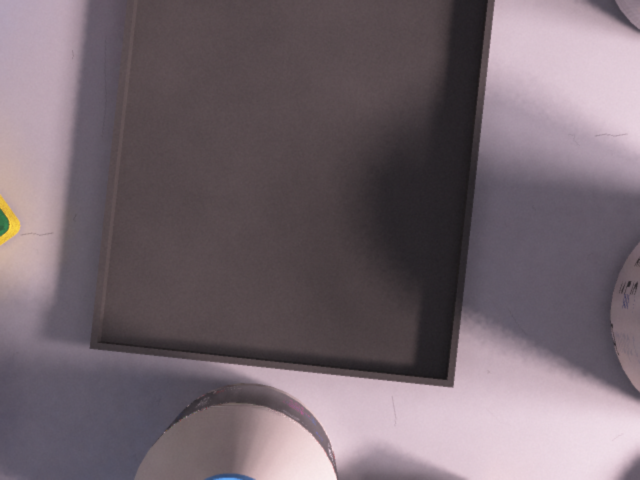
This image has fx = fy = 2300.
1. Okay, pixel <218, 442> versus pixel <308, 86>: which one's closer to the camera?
pixel <218, 442>
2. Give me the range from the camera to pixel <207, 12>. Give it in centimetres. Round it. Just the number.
77
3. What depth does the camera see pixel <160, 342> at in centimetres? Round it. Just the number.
76
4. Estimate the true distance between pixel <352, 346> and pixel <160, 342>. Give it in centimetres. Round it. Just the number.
6
